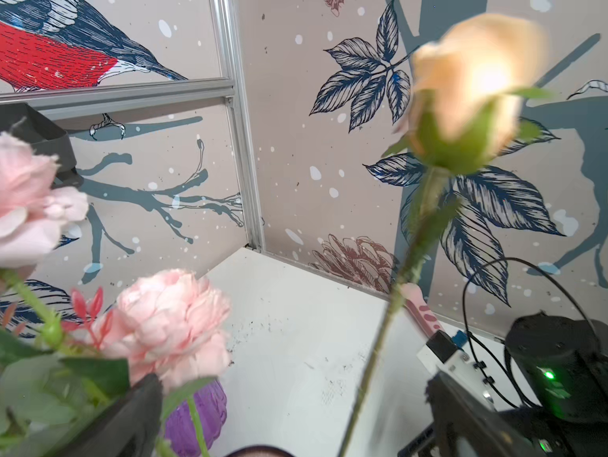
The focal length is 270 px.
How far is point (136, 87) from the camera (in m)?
0.461
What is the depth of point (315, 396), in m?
0.432
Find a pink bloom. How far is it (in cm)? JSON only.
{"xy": [160, 329], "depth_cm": 13.4}
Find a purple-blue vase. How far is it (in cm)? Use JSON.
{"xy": [210, 398], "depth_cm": 35.9}
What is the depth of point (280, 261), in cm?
74.3
